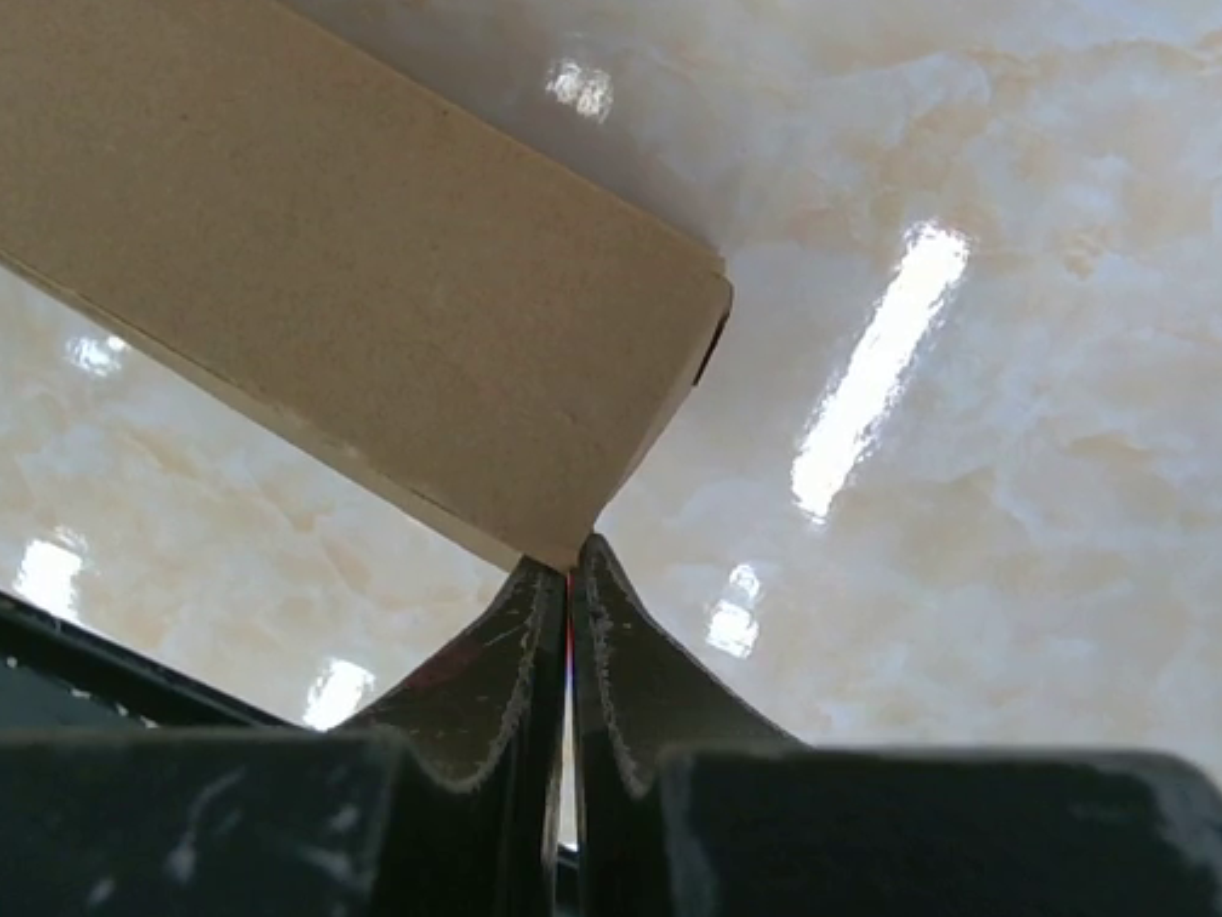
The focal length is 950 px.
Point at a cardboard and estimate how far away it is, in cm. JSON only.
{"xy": [466, 328], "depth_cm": 14.1}
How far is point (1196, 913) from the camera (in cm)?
3.1
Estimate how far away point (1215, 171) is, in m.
0.214
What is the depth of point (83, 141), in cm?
14.4
